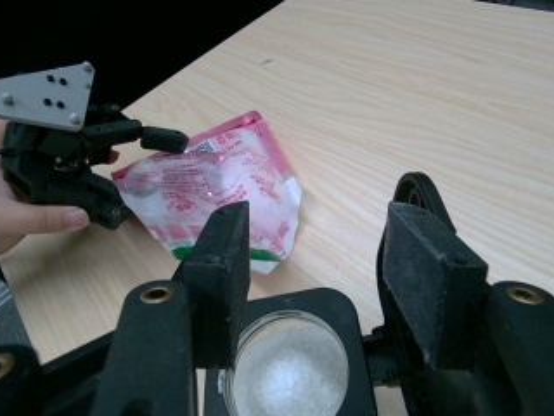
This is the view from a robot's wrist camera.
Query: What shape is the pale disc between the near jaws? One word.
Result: Round
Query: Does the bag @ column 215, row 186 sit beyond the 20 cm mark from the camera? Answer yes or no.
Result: yes
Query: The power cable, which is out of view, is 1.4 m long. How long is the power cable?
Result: The power cable is 1.4 m long.
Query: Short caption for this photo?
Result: Robot grippers around a plastic bag on a table
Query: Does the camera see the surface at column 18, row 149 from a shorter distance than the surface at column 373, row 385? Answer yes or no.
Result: no
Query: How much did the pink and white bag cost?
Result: The photo doesn't show what the bag cost, so I can't tell.
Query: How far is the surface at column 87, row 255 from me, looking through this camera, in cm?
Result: 35.9
